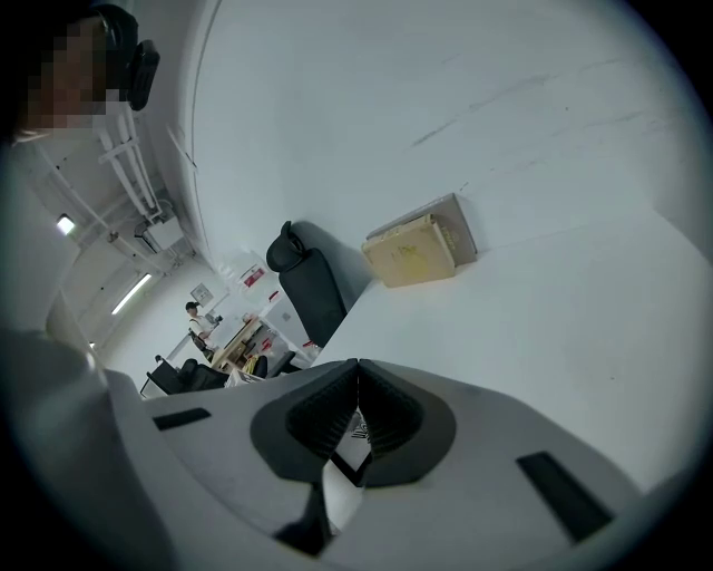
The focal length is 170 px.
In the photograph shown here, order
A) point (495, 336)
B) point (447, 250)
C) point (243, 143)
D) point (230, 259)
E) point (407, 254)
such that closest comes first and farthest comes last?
point (495, 336) < point (447, 250) < point (407, 254) < point (243, 143) < point (230, 259)

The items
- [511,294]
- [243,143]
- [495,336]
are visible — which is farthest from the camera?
[243,143]

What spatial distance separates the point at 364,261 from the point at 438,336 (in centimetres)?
40.2

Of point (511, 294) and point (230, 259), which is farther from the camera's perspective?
point (230, 259)

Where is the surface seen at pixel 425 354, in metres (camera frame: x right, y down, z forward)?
(0.125, 0.142, 0.292)

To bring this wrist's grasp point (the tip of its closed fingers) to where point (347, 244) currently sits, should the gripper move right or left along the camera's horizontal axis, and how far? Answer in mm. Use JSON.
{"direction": "left", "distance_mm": 37}

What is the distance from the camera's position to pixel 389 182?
0.39 meters

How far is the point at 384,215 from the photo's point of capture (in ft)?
1.52

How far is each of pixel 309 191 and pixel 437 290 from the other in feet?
1.70

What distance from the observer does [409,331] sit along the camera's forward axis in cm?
35.9

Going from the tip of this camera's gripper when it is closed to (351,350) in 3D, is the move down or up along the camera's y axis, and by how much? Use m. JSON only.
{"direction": "down", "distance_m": 0.137}

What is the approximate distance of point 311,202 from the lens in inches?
22.40

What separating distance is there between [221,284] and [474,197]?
21.801 feet

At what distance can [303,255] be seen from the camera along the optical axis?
2.143 feet

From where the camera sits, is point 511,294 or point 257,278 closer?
point 511,294

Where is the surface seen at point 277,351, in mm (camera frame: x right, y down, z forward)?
(-867, 778, 1626)

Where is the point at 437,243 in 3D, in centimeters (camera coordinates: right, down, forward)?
(17.4, -7.9, 35.0)

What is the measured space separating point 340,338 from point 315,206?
1.513 ft

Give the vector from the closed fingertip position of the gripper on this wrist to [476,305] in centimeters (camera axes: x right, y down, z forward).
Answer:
(24.0, -0.2, 18.6)

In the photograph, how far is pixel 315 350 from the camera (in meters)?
1.32

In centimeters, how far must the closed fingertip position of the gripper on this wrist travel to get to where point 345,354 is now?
35.8

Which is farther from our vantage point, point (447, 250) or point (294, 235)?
point (294, 235)

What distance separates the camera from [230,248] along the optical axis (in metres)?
1.57

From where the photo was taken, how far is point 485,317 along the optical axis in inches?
10.25

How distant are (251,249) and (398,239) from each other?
1.26 meters

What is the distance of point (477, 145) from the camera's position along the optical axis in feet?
0.77

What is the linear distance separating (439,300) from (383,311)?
6.40 inches
